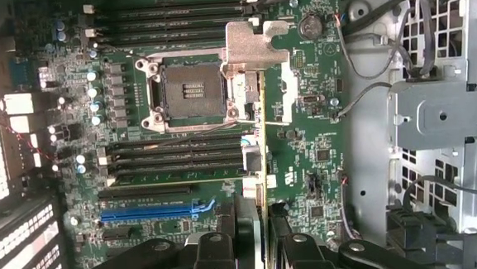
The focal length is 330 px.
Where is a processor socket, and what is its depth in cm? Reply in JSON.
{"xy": [189, 90], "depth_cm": 30.7}
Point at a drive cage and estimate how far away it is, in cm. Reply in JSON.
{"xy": [444, 105], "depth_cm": 23.7}
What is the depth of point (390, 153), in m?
0.340
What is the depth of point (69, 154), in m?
0.312
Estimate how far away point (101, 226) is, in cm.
32.5
